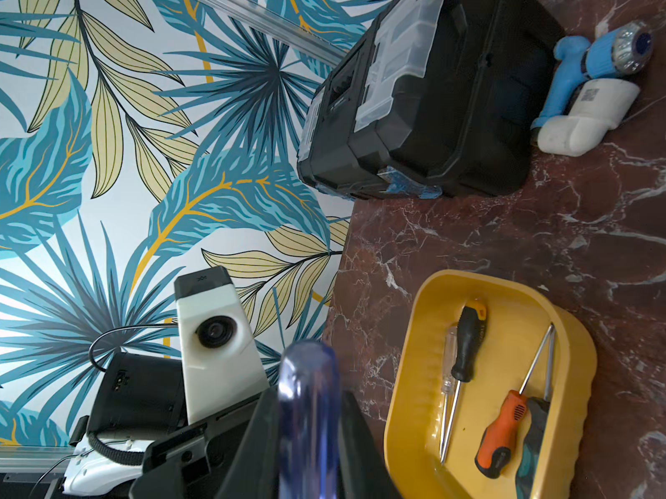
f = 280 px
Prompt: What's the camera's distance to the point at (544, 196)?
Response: ~0.316 m

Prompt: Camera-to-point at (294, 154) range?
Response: ~0.718 m

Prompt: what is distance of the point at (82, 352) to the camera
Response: ~0.583 m

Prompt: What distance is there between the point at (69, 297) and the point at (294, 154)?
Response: ~0.588 m

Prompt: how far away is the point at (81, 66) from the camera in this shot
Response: ~0.526 m

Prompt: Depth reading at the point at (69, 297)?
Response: ~0.562 m

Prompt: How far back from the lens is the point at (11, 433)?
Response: ~0.551 m

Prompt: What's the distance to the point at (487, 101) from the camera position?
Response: ~0.281 m

